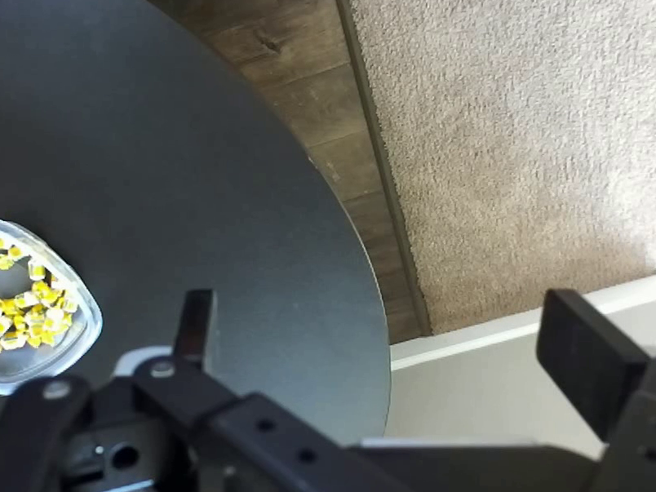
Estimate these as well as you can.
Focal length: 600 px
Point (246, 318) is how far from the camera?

65.1 centimeters

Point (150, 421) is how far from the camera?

10.8 centimeters

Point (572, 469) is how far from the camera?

9.5 centimeters

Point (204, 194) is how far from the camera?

57.9 centimeters

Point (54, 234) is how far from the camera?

58.2 centimeters

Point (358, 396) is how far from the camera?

72.0 centimeters

